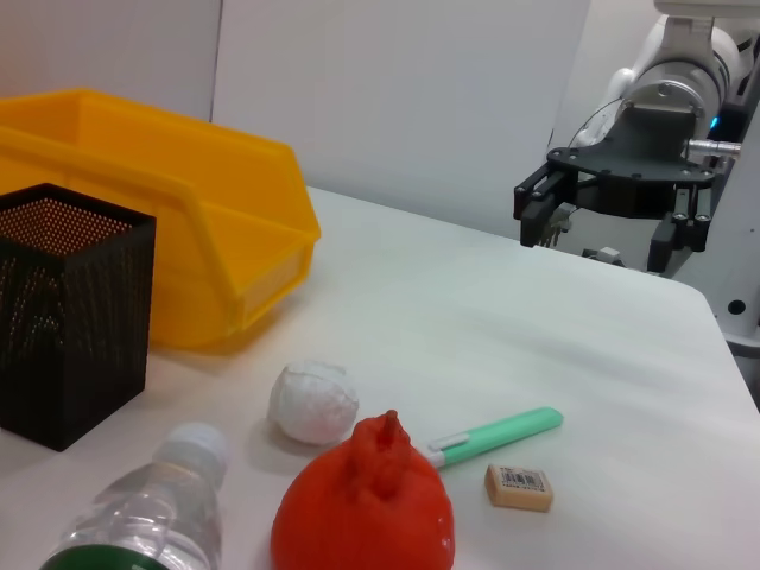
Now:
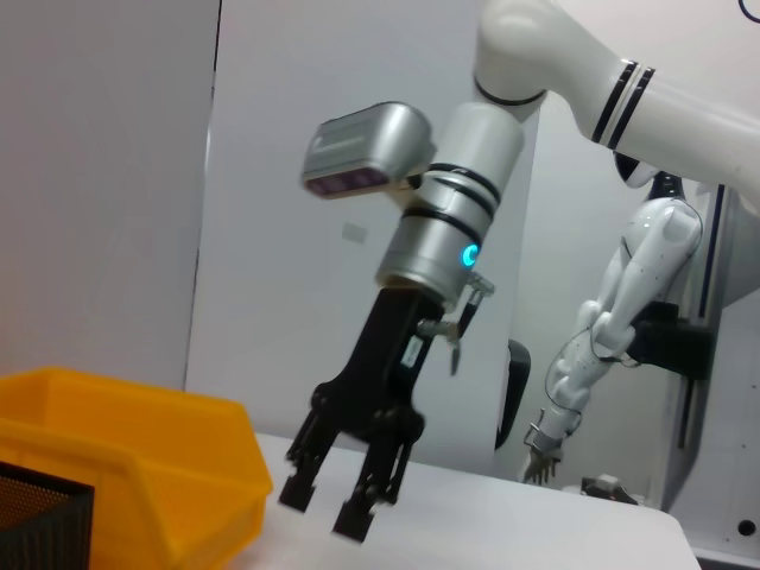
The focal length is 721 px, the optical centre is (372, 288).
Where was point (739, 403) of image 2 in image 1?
[758, 187]
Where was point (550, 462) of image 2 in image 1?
[555, 231]
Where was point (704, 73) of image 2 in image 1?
out of view
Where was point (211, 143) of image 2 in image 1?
out of view
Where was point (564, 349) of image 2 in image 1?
[590, 120]
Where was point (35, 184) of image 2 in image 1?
out of view
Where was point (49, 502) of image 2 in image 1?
[107, 229]
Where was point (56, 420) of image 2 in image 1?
[91, 147]
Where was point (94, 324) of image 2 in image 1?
[120, 45]
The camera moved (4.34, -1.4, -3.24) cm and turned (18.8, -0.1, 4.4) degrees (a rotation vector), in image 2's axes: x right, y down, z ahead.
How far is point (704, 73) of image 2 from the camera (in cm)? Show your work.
In image 1: out of view, so can't triangulate
Depth ≈ 241.3 cm
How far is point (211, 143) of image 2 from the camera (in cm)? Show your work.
In image 1: out of view, so can't triangulate
Depth ≈ 91.5 cm
